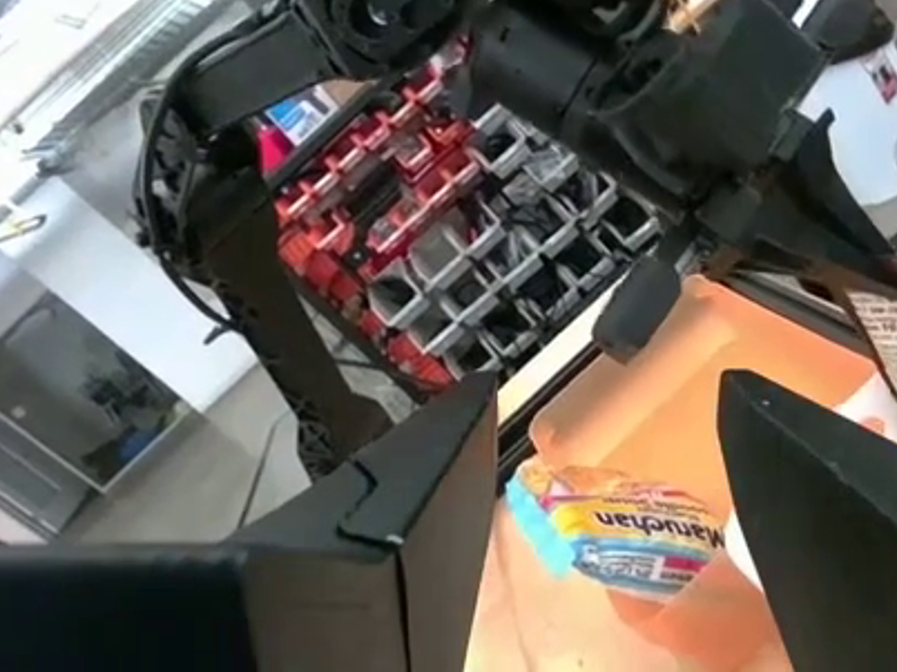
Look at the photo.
Q1. On the wrist camera, does the arm need to shift up or down to be pointed dead at the blue-labelled pack seen at (623,532)?
A. down
B. up
A1. A. down

Q2. Tell me the along-axis distance from the gripper's tips to the blue-labelled pack seen at (623,532).
A. 27.8 cm
B. 10.0 cm
C. 19.7 cm
D. 14.0 cm
A2. C. 19.7 cm

Q3. Does the end effector need a leftward or rightward shift to align with the blue-labelled pack seen at (623,532)?
A. right
B. left
A3. A. right

